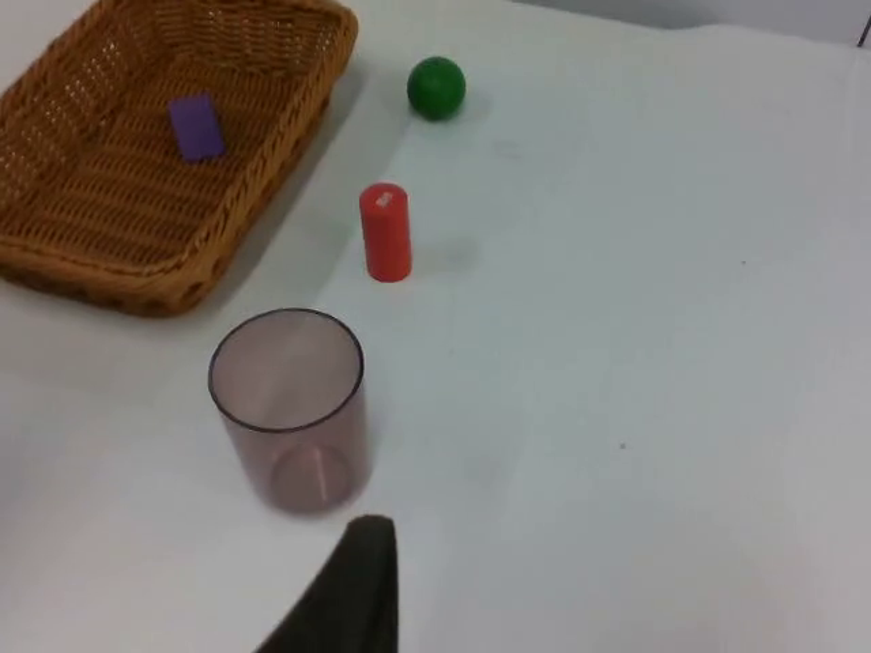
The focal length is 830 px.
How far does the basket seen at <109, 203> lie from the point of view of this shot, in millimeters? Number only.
568
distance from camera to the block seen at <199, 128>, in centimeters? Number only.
58.0
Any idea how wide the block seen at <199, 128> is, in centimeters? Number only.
3.2
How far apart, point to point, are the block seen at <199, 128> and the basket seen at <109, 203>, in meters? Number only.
0.080
